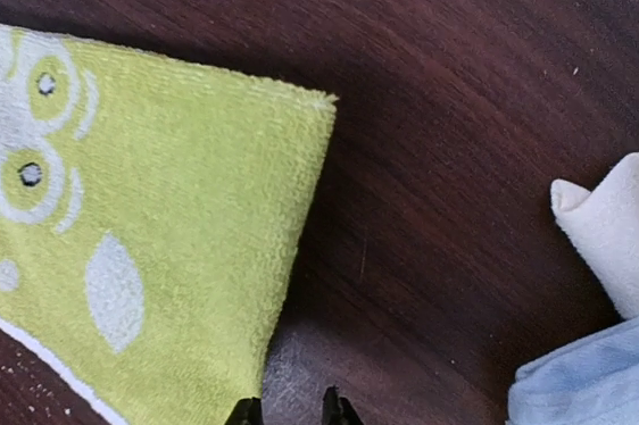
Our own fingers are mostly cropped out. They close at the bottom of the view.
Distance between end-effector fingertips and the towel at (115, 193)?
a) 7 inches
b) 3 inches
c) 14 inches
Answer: b
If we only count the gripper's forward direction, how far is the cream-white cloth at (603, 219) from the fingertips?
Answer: 1 inch.
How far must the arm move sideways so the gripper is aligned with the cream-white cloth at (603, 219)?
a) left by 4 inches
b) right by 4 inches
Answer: b
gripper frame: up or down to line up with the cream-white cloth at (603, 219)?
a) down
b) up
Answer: b
